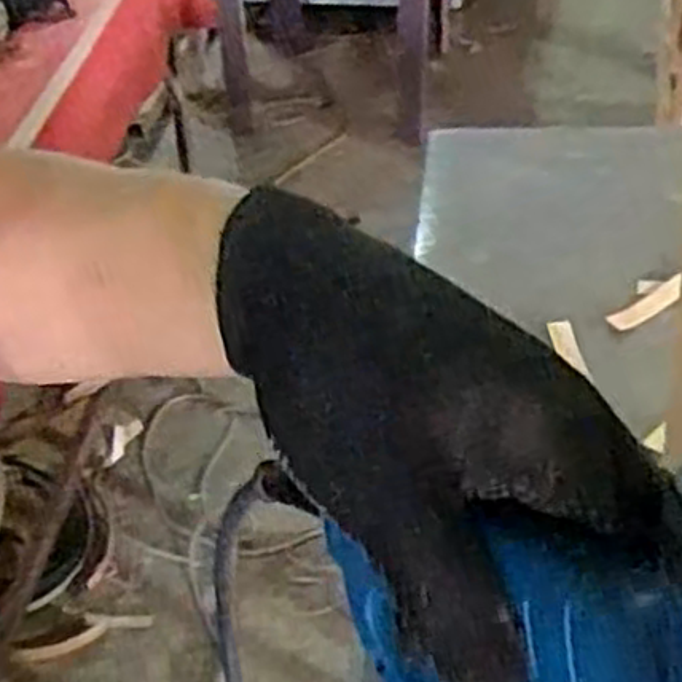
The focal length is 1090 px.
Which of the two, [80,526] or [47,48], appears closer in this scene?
[47,48]

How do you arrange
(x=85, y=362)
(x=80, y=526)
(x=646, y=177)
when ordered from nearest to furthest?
(x=85, y=362)
(x=646, y=177)
(x=80, y=526)

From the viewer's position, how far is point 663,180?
1.376m

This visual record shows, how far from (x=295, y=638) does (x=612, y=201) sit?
87.5cm

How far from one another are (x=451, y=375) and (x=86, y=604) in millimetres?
1619

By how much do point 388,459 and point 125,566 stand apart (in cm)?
167.0

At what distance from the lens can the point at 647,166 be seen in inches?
54.60

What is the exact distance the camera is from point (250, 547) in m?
1.869

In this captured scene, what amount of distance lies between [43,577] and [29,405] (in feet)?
1.053

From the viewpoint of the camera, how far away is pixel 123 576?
1843 millimetres

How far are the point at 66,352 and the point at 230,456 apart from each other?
1715 millimetres

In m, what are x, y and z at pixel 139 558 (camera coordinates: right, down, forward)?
(-0.357, 0.385, 1.887)

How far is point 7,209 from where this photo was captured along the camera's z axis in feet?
1.248

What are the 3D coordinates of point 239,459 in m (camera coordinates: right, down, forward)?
(-0.196, 0.230, 2.087)

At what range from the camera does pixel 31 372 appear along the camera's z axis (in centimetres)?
40.8

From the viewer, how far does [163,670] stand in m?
1.702

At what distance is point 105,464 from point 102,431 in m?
0.079

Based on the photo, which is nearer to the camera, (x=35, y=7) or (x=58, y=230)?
(x=58, y=230)

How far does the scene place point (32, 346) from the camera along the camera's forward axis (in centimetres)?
39.3

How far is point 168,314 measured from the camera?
34.3 cm

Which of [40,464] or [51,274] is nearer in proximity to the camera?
[51,274]

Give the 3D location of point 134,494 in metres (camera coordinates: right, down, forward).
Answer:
(-0.381, 0.284, 1.972)

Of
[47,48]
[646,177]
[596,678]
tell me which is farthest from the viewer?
[47,48]
